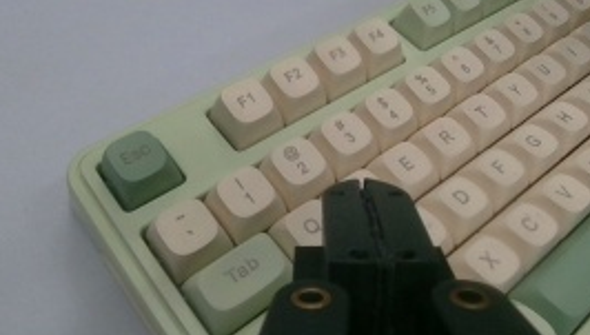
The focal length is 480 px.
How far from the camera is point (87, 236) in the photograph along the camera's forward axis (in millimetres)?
164

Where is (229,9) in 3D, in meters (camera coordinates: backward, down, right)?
(-0.247, -0.079, -0.033)

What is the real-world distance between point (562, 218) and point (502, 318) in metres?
0.094

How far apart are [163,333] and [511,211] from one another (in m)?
0.105

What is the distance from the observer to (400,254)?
74 millimetres

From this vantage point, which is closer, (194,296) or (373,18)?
(194,296)

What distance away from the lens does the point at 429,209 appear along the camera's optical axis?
0.140 m

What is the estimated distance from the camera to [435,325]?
0.210 feet

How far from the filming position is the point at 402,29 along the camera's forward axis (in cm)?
19.1

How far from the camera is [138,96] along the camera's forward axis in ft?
0.677

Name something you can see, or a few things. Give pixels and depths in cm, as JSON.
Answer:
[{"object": "keyboard", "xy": [506, 94], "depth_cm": 17.0}]

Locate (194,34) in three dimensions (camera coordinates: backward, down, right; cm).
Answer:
(-23.3, -6.3, -4.8)

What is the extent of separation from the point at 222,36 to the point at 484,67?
0.395ft

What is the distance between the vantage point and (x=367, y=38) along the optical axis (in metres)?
0.174

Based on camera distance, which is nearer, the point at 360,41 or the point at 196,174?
the point at 196,174

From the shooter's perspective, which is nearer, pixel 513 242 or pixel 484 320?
pixel 484 320

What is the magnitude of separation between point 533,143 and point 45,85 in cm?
19.3

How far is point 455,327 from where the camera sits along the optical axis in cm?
6.0
